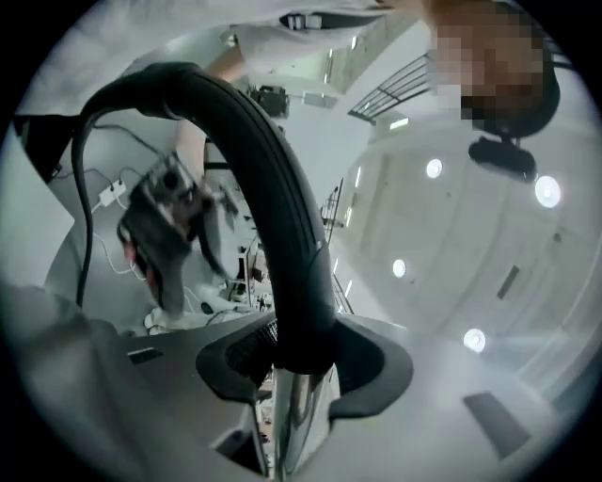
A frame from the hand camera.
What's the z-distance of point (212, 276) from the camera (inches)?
The camera is 101.6 in from point (212, 276).
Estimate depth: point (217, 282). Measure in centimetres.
It's about 255.2 cm away.
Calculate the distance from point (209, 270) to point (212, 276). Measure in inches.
Close to 8.8 in.
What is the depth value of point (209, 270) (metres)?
2.423 m or so.
